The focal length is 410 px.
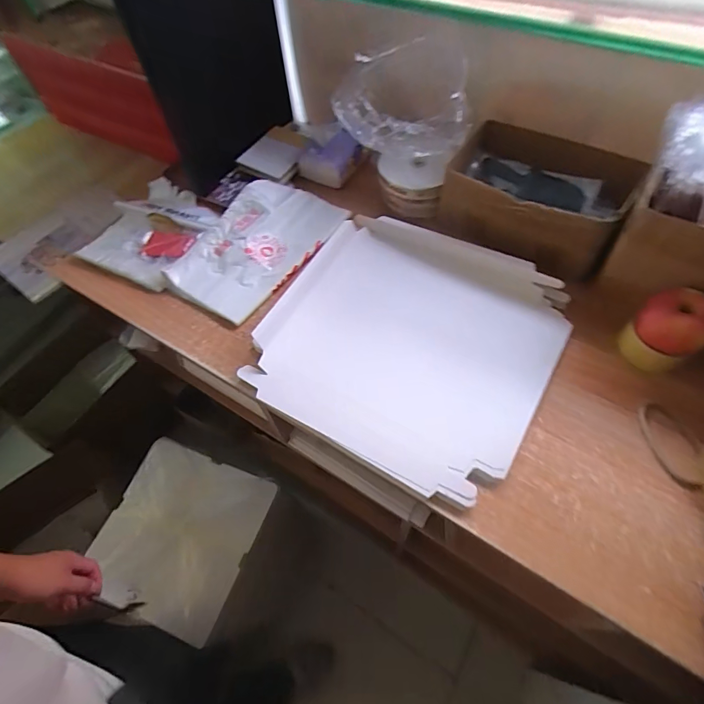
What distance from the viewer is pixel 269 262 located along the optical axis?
0.700 meters

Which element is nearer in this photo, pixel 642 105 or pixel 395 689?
pixel 642 105

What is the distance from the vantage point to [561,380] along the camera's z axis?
1.875 feet

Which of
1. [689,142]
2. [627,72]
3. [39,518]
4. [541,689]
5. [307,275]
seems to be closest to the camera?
[689,142]

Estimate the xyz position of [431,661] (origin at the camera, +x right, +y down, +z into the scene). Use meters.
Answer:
(0.205, 0.794, 1.058)

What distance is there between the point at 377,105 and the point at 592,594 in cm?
72.8

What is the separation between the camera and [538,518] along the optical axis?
0.486 m

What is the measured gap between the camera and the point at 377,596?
1.101 m

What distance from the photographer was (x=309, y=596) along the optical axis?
1.086 metres

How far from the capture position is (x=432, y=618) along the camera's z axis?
108.8 cm

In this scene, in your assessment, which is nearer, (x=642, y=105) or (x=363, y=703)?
(x=642, y=105)

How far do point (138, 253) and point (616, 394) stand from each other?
0.769m

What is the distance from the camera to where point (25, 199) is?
48.60 inches

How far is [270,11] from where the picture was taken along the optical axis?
2.051 ft

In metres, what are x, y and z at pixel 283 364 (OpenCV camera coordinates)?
(-0.099, 0.018, 0.598)

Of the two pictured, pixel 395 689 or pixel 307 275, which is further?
pixel 395 689

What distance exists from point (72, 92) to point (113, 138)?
0.101m

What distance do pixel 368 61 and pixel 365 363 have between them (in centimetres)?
40.4

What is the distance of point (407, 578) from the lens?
1.119m

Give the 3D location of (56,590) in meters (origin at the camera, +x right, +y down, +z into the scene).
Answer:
(-0.361, 0.292, 0.504)

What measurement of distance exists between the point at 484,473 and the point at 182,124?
75.6 centimetres

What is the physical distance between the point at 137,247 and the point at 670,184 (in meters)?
0.755

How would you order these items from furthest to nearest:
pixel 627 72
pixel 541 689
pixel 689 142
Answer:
1. pixel 541 689
2. pixel 627 72
3. pixel 689 142
